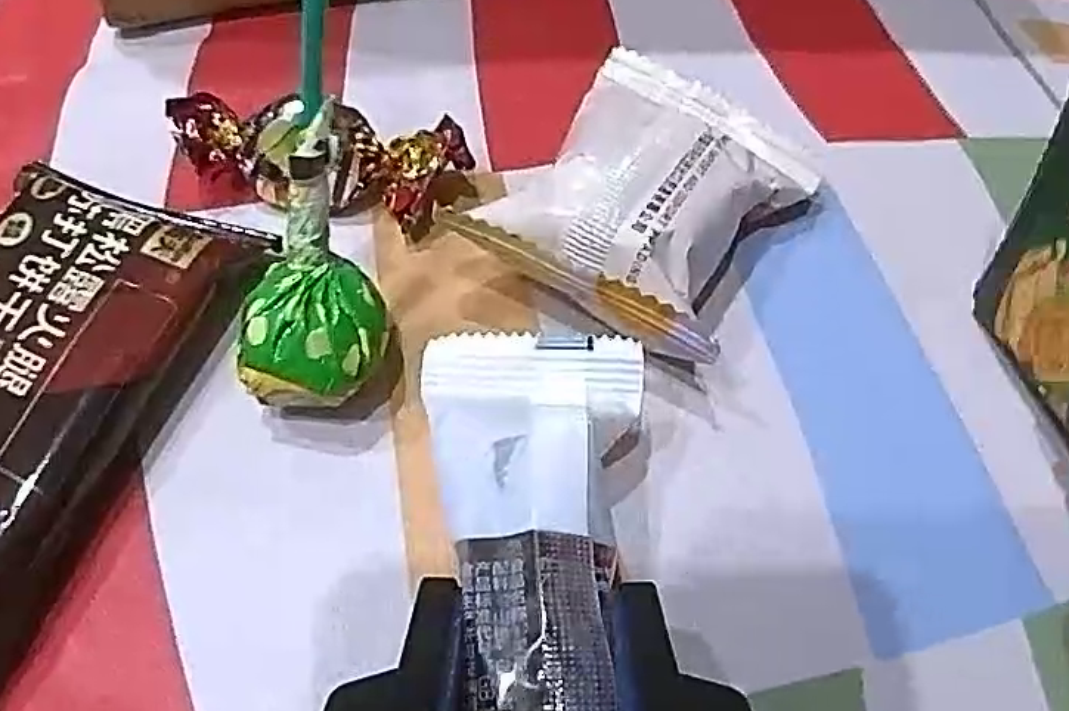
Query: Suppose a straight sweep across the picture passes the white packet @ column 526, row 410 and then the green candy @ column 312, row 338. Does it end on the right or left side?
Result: Left.
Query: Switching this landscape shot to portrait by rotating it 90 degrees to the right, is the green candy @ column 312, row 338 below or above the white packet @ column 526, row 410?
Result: Above.
